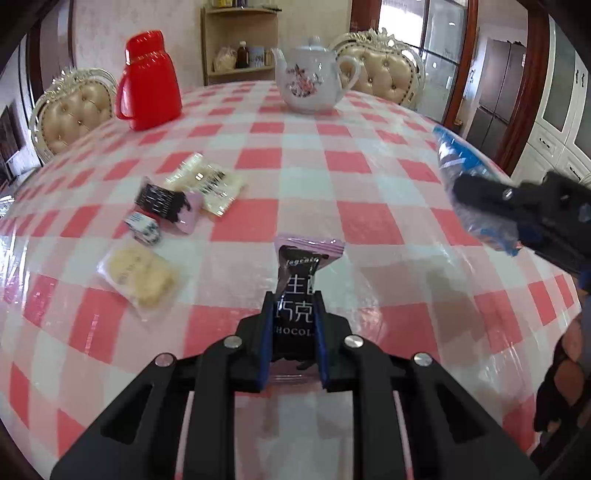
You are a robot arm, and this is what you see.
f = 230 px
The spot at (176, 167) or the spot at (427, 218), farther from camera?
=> the spot at (176, 167)
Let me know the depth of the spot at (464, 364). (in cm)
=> 11.0 centimetres
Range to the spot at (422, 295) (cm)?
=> 15.0 centimetres
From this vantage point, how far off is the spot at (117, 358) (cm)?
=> 10.4 centimetres
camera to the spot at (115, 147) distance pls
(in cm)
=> 32.8 centimetres
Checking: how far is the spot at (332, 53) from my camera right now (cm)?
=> 32.0 centimetres
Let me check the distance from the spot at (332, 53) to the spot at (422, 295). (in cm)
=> 44.0 centimetres
